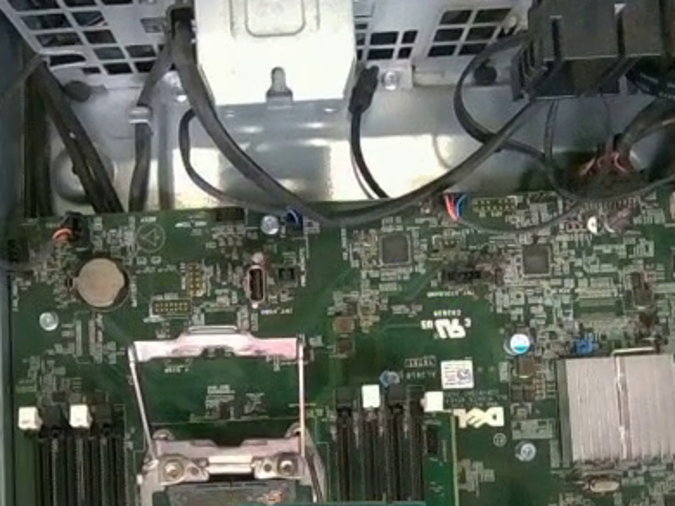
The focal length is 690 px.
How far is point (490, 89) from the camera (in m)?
0.30
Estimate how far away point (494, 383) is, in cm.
28.2
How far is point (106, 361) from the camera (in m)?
0.29
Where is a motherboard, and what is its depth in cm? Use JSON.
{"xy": [521, 380], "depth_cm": 28.2}
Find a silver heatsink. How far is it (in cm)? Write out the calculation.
Location: (620, 415)
Opposite edges: (616, 356), (623, 459)
Size in pixels = √((623 - 616)² + (459 - 356)²) = 103 px
Physical size ≈ 4.1 cm
Distance from the camera = focal length × physical size / size in pixels = 690 × 4.1 / 103 = 27.5 cm
